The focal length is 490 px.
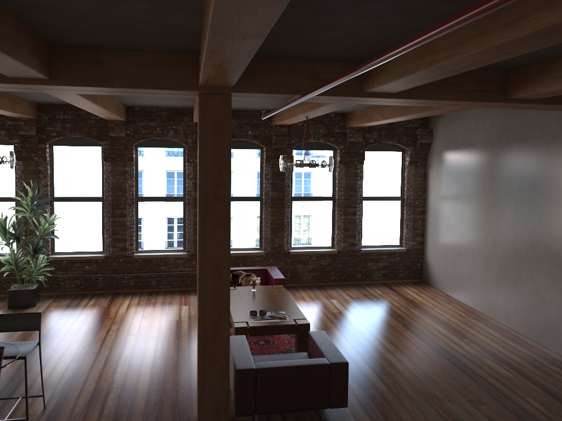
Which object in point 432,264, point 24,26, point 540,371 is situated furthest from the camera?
point 432,264

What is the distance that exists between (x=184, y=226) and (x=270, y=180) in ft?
6.12

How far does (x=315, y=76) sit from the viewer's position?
14.3ft

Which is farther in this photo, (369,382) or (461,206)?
(461,206)

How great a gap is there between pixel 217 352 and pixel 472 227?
549 centimetres

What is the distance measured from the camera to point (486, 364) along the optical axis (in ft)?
19.7

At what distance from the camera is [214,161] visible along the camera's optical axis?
14.3 feet

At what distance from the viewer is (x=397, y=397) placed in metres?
5.16

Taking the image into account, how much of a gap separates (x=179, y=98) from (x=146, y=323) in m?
3.43

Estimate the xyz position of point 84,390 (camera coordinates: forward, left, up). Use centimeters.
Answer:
(520, 210, -217)

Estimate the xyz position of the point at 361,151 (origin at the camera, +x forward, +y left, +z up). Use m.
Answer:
(9.58, -1.59, 0.72)

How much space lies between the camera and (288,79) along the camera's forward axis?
4.30m

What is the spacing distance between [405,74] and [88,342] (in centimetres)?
544

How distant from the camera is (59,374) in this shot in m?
5.57

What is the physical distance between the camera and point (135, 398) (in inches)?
199

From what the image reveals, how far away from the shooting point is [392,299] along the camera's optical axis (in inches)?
343

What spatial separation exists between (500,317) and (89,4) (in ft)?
23.8

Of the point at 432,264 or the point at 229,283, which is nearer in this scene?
the point at 229,283

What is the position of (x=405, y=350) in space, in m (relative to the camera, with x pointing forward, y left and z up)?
(6.43, -1.64, -2.14)

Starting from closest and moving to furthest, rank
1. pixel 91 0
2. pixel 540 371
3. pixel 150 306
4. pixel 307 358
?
pixel 91 0 < pixel 307 358 < pixel 540 371 < pixel 150 306

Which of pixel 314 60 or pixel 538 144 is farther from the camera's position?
pixel 538 144

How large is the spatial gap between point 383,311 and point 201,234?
4.66 metres

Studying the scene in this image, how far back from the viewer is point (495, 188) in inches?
302
